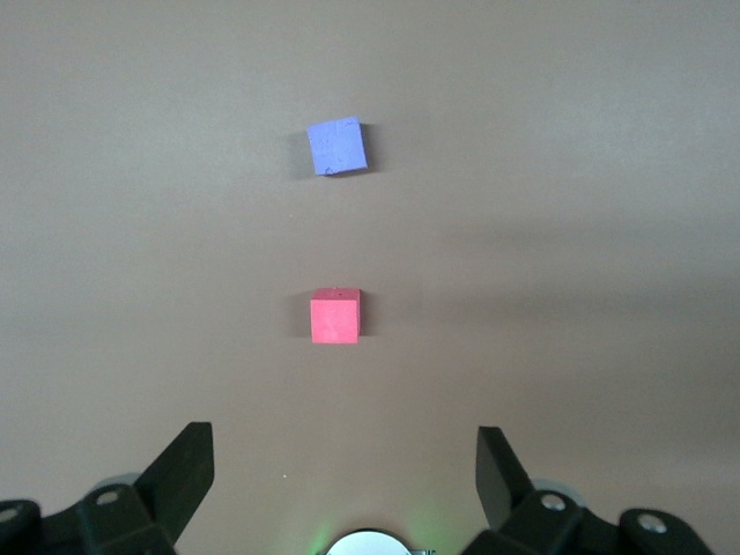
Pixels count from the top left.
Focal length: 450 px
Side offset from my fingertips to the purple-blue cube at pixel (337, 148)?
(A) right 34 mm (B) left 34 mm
(B) left 34 mm

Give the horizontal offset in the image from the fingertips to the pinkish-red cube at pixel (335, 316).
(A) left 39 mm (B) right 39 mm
(A) left 39 mm

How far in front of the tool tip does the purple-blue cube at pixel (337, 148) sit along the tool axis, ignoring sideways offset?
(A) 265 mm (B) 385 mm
(B) 385 mm

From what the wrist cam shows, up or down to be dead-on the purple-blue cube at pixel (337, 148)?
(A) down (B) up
(B) up

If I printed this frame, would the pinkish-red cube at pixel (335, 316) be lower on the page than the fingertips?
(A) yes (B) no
(B) no

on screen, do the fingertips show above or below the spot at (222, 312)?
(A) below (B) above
(A) below

